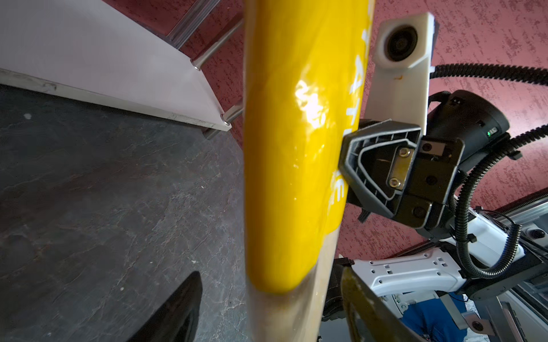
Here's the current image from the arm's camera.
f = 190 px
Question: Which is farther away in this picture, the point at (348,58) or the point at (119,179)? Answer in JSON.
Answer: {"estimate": "point at (119,179)"}

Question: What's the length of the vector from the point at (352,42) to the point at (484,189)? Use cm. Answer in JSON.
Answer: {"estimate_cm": 81.0}

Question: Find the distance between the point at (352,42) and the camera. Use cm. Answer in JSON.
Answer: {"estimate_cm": 6.0}

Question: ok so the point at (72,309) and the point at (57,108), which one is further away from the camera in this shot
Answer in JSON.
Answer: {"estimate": "point at (57,108)"}

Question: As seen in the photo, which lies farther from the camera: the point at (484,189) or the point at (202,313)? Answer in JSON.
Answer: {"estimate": "point at (484,189)"}

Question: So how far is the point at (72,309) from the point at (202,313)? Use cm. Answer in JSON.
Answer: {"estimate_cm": 13.7}

